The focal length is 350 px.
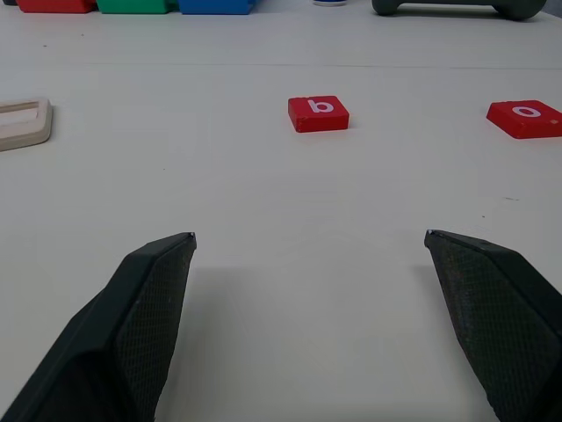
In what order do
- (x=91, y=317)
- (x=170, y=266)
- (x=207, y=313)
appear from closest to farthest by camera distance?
1. (x=91, y=317)
2. (x=170, y=266)
3. (x=207, y=313)

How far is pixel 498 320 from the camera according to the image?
70 mm

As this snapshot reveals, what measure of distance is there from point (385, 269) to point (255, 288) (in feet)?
0.149

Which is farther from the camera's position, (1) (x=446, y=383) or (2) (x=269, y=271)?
(2) (x=269, y=271)

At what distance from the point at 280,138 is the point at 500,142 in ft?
0.406

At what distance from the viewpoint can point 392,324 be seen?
4.07 inches

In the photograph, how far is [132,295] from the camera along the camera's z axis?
6.4cm

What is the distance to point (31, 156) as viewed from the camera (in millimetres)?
181

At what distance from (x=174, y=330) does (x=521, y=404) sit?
0.072 meters

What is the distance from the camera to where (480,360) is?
75 mm

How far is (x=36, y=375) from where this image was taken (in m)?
0.055

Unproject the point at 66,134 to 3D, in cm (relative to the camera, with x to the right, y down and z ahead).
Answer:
(-12.3, -4.5, 20.1)

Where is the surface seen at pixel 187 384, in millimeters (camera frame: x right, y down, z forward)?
(-23, 44, 88)

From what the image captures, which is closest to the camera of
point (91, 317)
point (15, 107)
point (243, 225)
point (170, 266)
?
point (91, 317)

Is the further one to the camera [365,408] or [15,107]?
[15,107]

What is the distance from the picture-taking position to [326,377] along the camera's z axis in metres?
0.092

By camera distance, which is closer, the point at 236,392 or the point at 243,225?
the point at 236,392

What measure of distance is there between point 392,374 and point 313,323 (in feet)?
0.083

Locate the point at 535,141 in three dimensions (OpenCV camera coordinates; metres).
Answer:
(0.147, -0.040, 0.194)

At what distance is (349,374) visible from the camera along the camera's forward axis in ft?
0.304

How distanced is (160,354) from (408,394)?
0.063 metres

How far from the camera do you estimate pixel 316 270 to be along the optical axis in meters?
0.120
